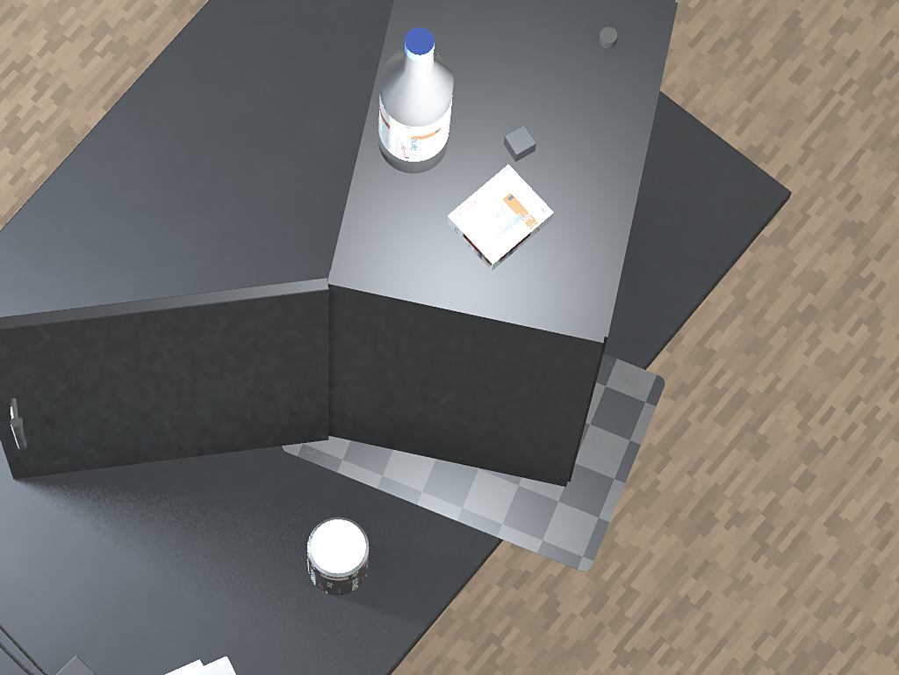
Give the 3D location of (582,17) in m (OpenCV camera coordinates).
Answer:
(0.147, -0.353, 4.047)

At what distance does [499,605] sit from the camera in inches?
214.56

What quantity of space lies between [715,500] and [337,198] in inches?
43.09

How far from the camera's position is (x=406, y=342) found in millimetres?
4099

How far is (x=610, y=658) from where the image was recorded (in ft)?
17.823

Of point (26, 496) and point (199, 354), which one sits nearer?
point (199, 354)

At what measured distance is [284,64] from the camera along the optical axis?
470.1 cm

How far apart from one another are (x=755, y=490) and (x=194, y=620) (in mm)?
1283

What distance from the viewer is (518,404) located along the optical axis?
424.5 cm

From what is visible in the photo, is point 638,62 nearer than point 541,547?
Yes

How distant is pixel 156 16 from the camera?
5.695m

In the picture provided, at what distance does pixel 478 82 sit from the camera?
4.022 m

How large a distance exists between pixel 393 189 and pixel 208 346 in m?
0.291

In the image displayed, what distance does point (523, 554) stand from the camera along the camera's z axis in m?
5.473

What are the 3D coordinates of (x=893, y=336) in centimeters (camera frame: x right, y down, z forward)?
(67.5, -0.2, 558.7)

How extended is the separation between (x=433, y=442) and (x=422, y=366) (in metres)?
0.321

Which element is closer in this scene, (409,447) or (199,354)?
(199,354)

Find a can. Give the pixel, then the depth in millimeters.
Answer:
(338, 555), 4409 millimeters

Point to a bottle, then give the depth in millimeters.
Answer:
(415, 105), 3799 millimeters
